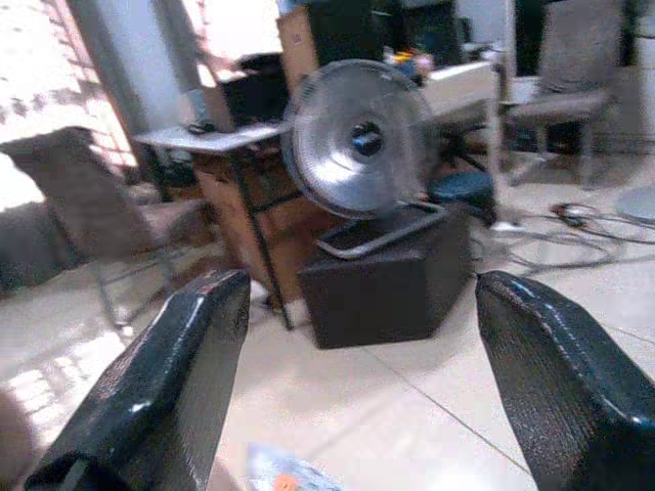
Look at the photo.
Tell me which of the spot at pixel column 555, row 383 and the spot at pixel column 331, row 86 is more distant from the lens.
The spot at pixel column 331, row 86 sits farther back.
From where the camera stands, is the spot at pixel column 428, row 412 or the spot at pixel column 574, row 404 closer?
Pretty sure it's the spot at pixel column 574, row 404.
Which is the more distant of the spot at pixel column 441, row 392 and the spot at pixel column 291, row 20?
The spot at pixel column 291, row 20 is the more distant one.
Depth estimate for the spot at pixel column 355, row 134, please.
Somewhere near 1.133 metres.
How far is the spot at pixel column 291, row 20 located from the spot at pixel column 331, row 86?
My estimate is 0.306 metres.
